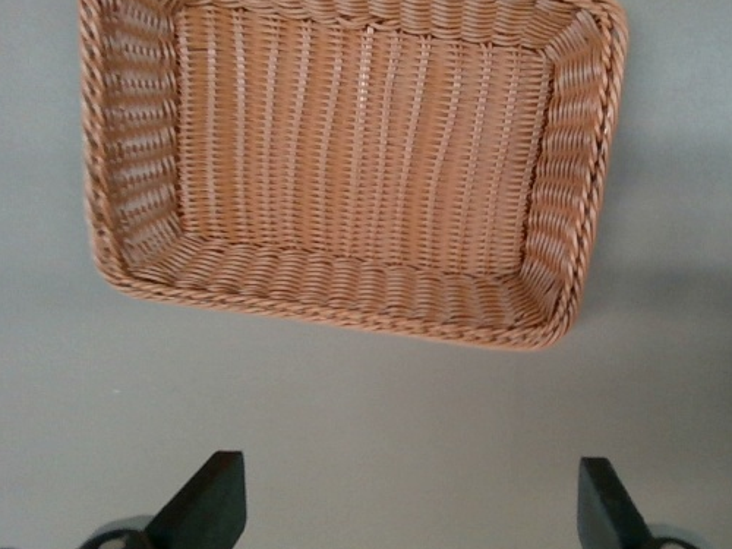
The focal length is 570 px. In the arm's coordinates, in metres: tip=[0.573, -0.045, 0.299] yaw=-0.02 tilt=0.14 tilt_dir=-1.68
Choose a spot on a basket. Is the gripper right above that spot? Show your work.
Basket: at (589, 179)
Going straight down, the gripper lands at: (439, 266)
Offset right in the image ≈ 0.103 m
Offset up in the image ≈ 0.071 m
Image right, in the arm's axes = (cos(yaw), sin(yaw)) = (cos(-0.02), sin(-0.02)) = (1.000, -0.020)
Image up, in the arm's axes = (-sin(yaw), cos(yaw)) = (0.020, 1.000)
Move = offset right · image right + offset up · image up = 0.103 · (1.000, -0.020) + 0.071 · (0.020, 1.000) = (0.104, 0.069) m
New position = tip + move = (0.573, -0.045) + (0.104, 0.069) = (0.677, 0.024) m
Length of the move = √(0.104² + 0.069²) = 0.125 m
Lined up (within 0.02 m)? 0.125 ≥ 0.02, so no
